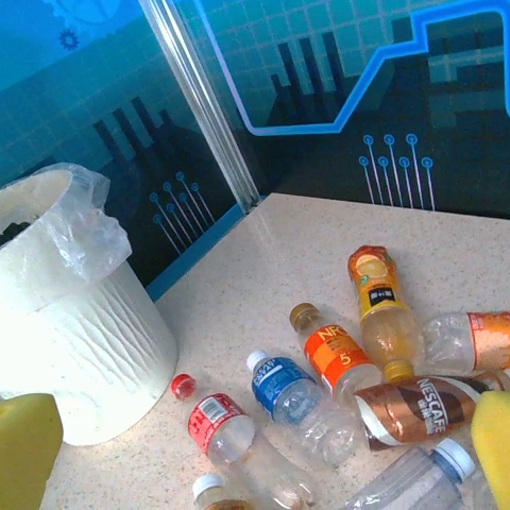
Projected onto the approach axis, the distance from the fingertips to the orange-labelled plastic bottle @ x=334, y=356 comes to 289 mm.
Projected onto the approach axis, the distance from the fingertips to the brown-labelled plastic bottle @ x=417, y=410 comes to 208 mm.
To be in line with the orange-labelled plastic bottle @ x=334, y=356, the fingertips should slide 79 mm right.
To reach the brown-labelled plastic bottle @ x=417, y=410, the hand has to go right.
